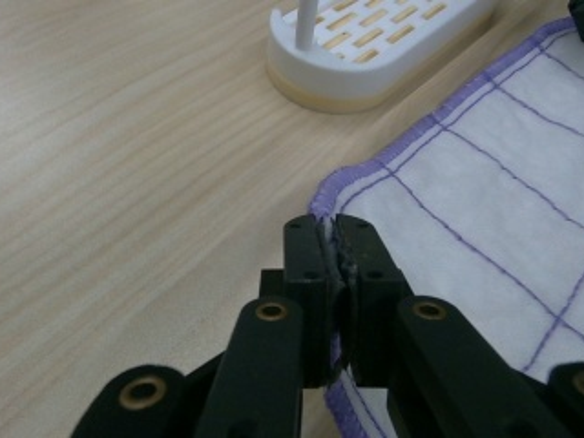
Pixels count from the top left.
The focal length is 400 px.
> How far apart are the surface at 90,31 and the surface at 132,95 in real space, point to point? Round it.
6 cm
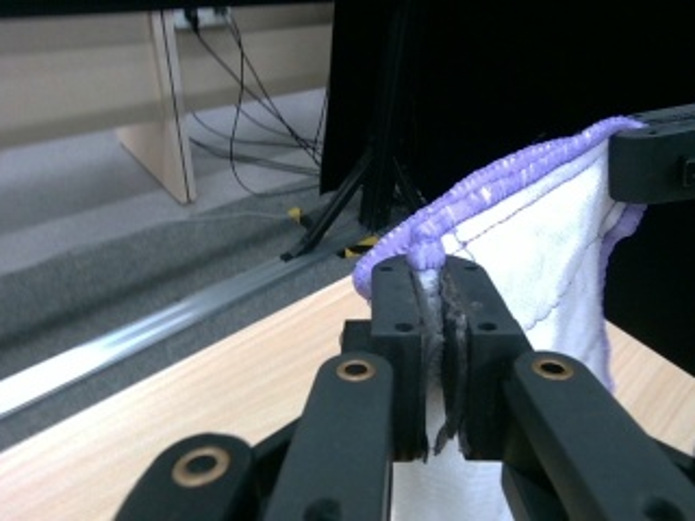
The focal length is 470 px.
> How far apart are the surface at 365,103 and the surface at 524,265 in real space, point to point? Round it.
137 cm
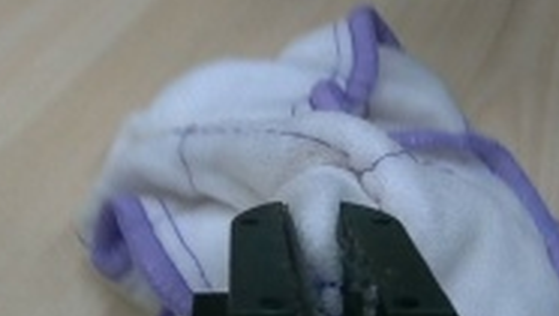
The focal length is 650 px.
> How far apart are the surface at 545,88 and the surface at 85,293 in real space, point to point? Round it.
16 cm
